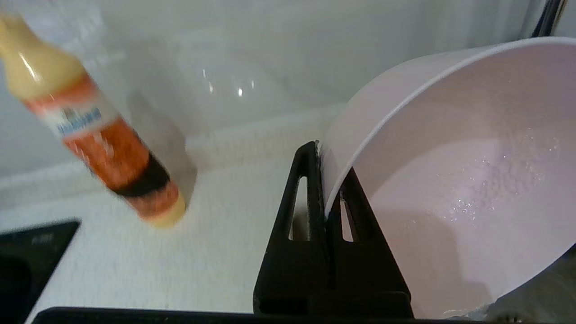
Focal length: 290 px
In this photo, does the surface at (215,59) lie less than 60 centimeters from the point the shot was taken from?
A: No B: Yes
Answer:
B
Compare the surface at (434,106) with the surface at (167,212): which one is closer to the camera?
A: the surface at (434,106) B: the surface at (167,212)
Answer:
A
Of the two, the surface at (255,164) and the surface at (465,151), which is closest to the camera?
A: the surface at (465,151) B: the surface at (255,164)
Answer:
A
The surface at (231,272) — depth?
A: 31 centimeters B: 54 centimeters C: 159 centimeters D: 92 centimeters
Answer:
A
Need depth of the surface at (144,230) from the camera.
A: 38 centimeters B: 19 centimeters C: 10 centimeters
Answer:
A
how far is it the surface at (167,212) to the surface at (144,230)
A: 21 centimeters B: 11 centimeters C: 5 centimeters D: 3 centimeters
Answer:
C
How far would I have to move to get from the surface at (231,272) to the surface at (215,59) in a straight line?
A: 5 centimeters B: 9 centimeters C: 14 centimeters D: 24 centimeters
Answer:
D
